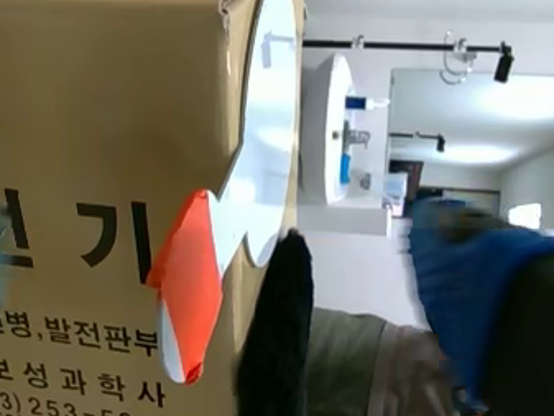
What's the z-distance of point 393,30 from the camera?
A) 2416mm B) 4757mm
A
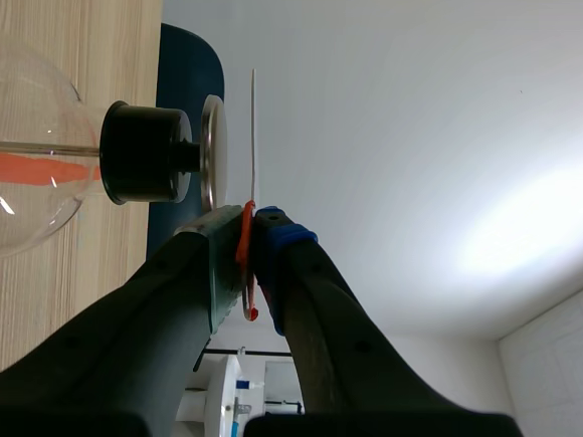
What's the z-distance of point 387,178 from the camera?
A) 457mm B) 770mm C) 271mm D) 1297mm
D
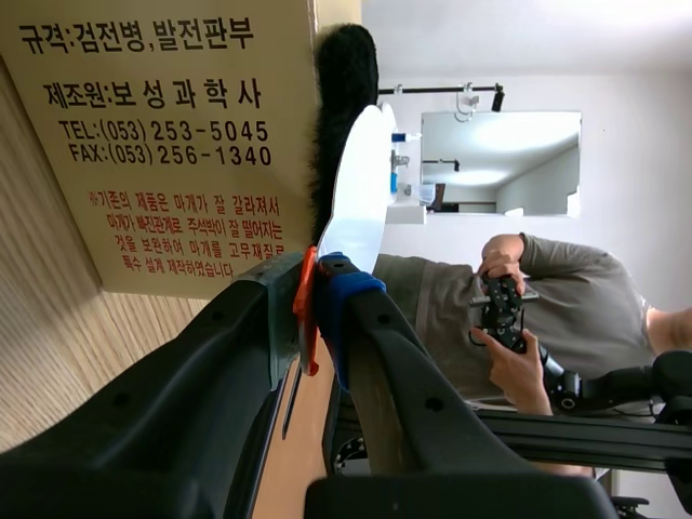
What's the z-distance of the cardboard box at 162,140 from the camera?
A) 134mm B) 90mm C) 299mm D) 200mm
A
